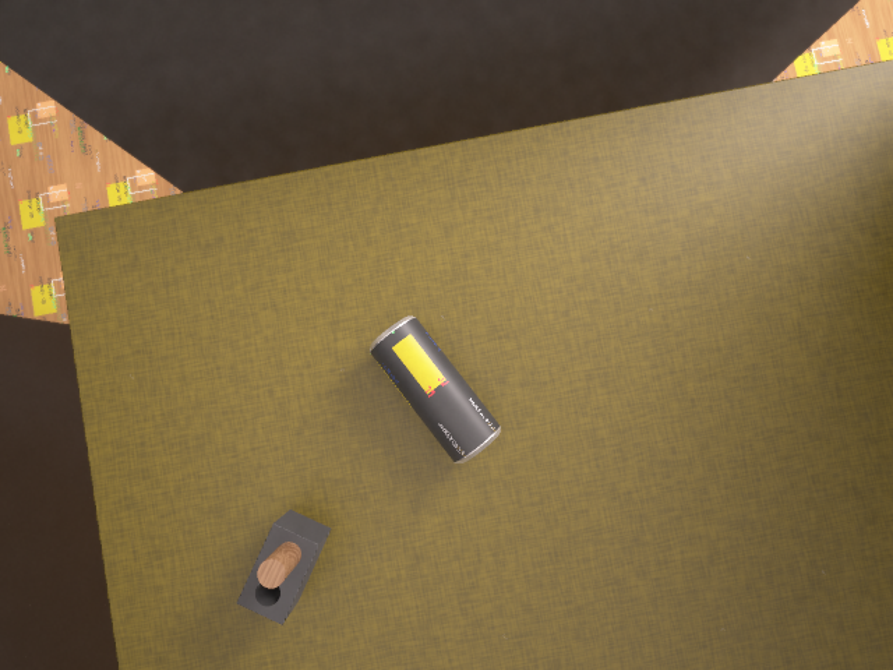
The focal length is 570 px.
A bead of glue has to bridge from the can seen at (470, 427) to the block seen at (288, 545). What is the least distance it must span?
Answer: 5.1 in
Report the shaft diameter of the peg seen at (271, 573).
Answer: 0.8 in
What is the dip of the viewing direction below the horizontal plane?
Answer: 85°
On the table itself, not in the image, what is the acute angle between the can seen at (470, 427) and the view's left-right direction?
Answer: 52°
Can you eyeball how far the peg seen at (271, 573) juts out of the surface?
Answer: 1.9 in
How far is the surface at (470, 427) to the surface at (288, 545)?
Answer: 7.1 in
